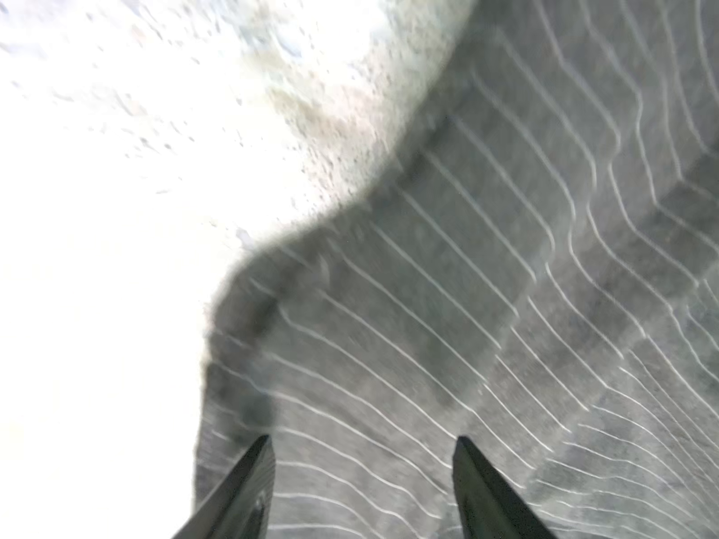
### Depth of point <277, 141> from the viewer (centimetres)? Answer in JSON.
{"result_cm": 8.3}

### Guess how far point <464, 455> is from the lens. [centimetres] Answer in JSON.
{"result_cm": 8.2}

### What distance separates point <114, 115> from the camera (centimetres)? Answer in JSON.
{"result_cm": 7.3}

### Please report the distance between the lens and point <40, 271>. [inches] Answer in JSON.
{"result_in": 3.1}

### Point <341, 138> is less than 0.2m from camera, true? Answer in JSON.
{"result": true}

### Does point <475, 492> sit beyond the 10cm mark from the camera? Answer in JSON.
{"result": false}

